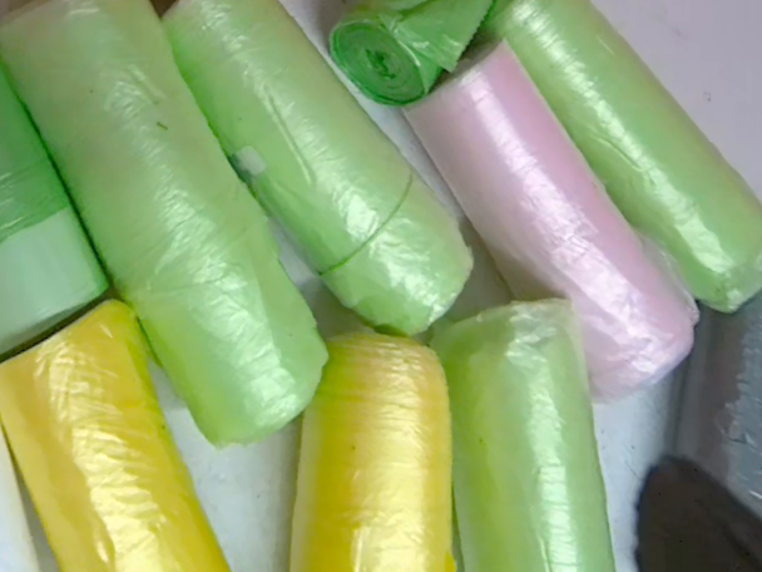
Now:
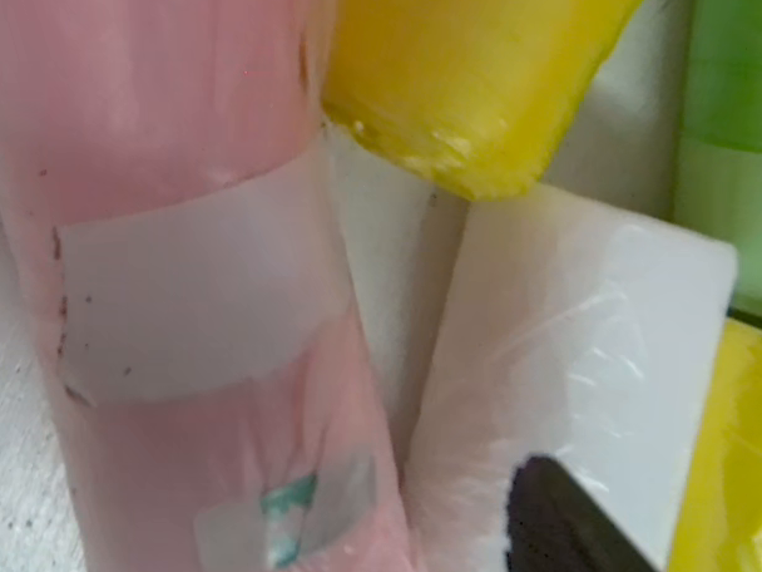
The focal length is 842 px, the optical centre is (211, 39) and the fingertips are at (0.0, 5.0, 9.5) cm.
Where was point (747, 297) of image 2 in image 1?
[7, 341]
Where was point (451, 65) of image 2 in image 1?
out of view
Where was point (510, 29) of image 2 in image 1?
out of view
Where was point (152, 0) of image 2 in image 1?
out of view
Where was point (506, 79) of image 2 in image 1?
out of view
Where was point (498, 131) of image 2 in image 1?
out of view
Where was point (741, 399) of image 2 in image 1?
[22, 406]
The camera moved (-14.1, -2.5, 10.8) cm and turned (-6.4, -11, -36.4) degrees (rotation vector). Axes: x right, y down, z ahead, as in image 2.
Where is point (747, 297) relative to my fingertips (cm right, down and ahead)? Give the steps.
Same point in image 1: (7, 341)
Lens distortion: small
Without the rotation = (7, 341) rotated by (6.4, 11, 36.4) degrees = (64, 115)
Disparity in x = 64 - 747 = -683 px
Pixels from centre = 64 - 211 = -147 px
Depth = (focal length × move right - pixels from centre × move ahead) / disparity = (842 × (-14.1) - (-147) × 10.8) / (-683) = (-11872.2 - (-1587.6)) / (-683) = -10284.6 / (-683) = 15.1 cm
Right of the camera ≈ 9.6 cm
Down from the camera ≈ 4.3 cm
Offset = (right, down, depth) - fingertips = (9.6, 4.3, 15.1) - (0.0, 5.0, 9.5) = (9.6, -0.7, 5.6) cm
Is that point where the fingertips would close? no
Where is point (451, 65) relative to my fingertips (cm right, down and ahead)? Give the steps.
Same point in image 1: out of view, so can't triangulate
Estimated depth ≈ 12.8 cm
Right of the camera = (x - centre x) × depth / focal length = (451 - 211) × 12.8 / 842 = 3.6 cm
Down from the camera = (y - centre y) × depth / focal length = (65 - 39) × 12.8 / 842 = 0.4 cm
Offset = (right, down, depth) - fingertips = (3.6, 0.4, 12.8) - (0.0, 5.0, 9.5) = (3.6, -4.6, 3.3) cm
Is that point where the fingertips would close? no
